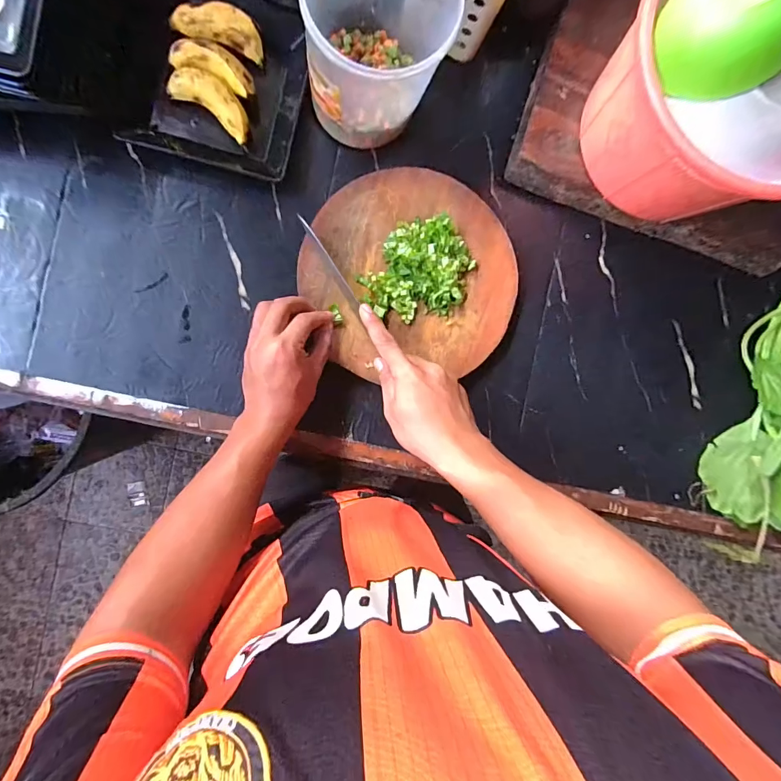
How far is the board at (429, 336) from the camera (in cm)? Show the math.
Opposite edges: (297, 275), (519, 275)
Actual size ≈ 26.3 cm
Size in the image = 519 − 297 = 222 px
Focal length ≈ 400 px
Distance from the camera = focal length × actual size / size in the image = 400 × 26.3 / 222 = 47.4 cm
